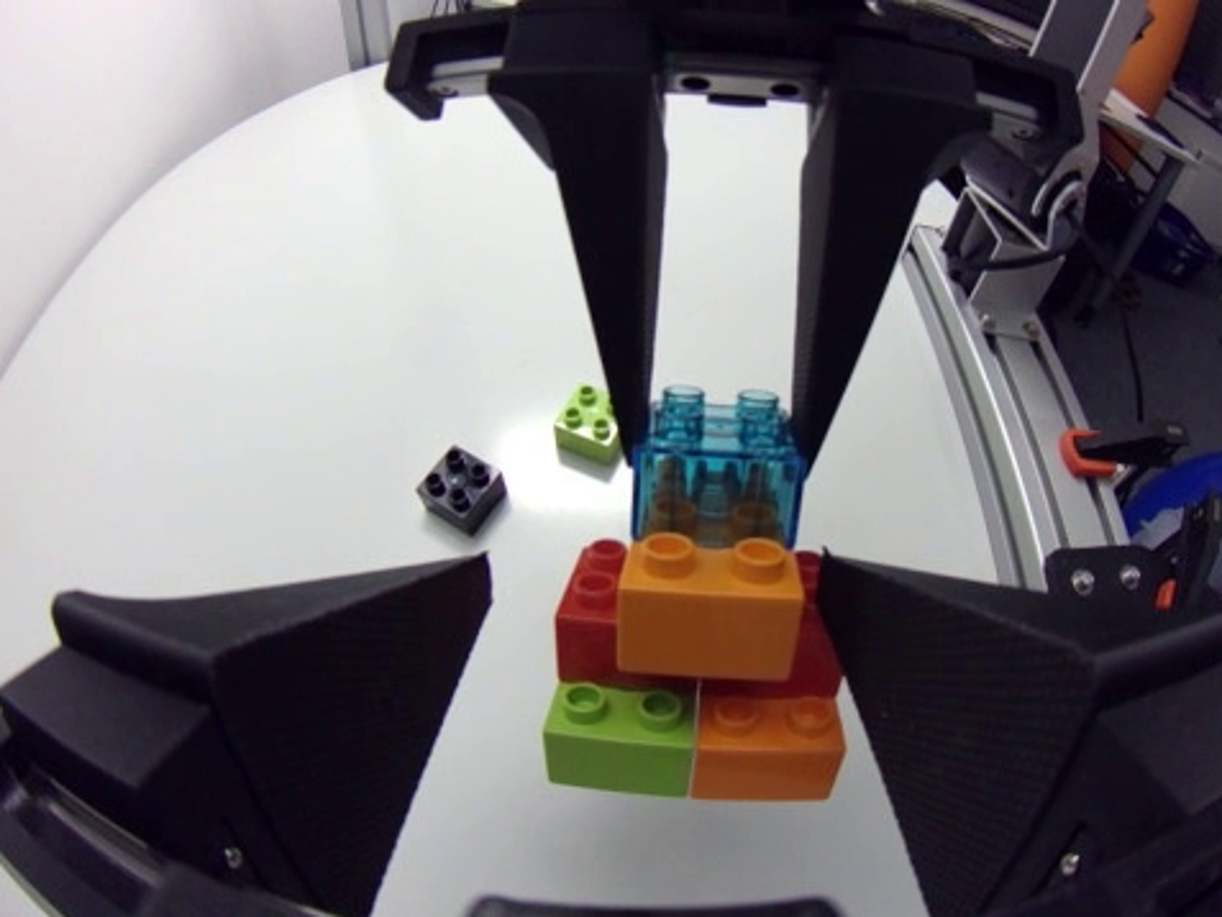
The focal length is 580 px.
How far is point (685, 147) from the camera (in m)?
0.518
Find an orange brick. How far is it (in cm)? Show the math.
Location: (708, 598)
Edge pixels: (617, 601), (799, 611)
Size in pixels = sqrt((799 - 617)**2 + (611 - 601)**2) = 182 px
True size ~ 3.0 cm
Depth = focal length * true size / size in pixels = 580 * 3.0 / 182 = 9.6 cm
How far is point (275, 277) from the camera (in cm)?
38.4
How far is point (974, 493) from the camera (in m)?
0.300
